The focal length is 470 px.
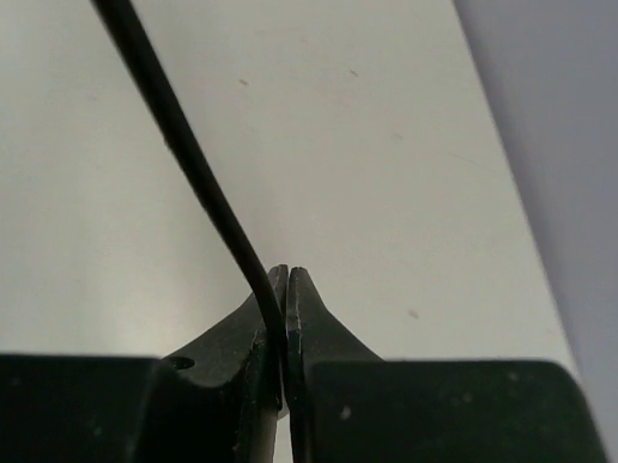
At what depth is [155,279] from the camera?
0.401 metres

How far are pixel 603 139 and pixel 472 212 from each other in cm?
16.1

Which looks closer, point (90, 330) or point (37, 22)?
point (90, 330)

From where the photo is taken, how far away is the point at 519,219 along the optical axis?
24.51 inches

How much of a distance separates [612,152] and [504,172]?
0.143 m

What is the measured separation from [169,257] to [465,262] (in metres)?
0.344

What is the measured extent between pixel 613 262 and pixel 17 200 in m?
0.598

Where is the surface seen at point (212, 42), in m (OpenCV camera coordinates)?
(-0.101, -0.197, 0.485)

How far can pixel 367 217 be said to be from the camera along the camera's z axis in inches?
20.27

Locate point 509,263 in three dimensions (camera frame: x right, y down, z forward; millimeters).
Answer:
(255, 41, 594)

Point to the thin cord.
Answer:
(177,131)

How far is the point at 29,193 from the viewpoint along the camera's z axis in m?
0.374

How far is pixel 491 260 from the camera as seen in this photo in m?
0.580

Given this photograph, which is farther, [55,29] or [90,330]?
[55,29]

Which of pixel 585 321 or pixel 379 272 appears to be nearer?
pixel 379 272

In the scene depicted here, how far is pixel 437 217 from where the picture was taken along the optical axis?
0.560m

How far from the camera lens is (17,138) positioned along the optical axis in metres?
0.380

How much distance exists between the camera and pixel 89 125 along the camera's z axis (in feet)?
1.341
